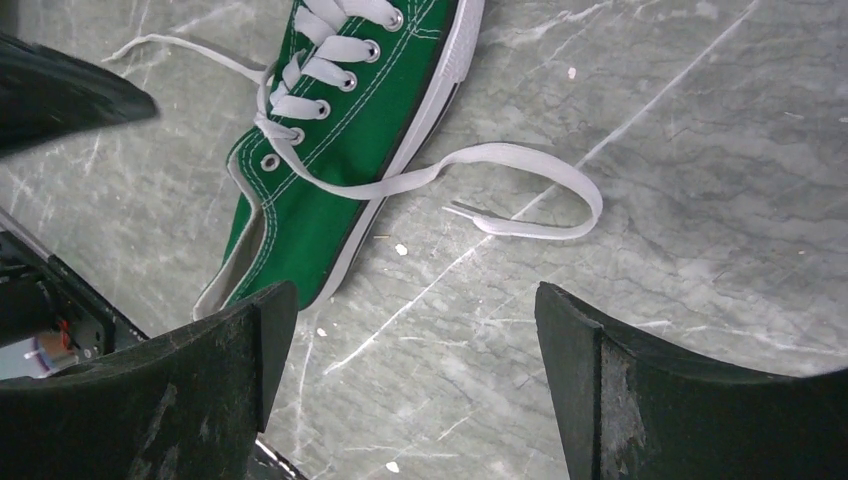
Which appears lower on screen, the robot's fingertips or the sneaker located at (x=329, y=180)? The robot's fingertips
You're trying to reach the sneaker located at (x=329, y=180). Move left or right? Left
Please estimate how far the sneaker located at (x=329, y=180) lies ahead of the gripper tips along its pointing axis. 81 mm
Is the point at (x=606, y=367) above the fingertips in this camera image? No
